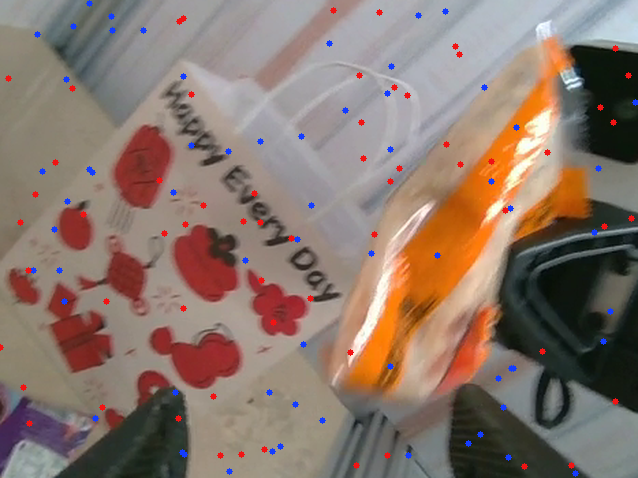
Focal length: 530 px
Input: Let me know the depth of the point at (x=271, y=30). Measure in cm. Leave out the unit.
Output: 72.1
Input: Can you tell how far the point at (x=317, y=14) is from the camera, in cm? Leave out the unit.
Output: 70.0
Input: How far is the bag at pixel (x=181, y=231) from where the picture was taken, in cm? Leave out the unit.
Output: 38.4
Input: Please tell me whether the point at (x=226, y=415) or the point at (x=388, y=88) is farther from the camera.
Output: point at (x=388, y=88)
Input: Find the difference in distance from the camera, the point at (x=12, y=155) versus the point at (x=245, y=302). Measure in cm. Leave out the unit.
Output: 18.5
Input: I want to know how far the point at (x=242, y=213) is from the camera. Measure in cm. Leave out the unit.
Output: 36.6
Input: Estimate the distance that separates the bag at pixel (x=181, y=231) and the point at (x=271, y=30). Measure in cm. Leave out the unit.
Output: 44.0
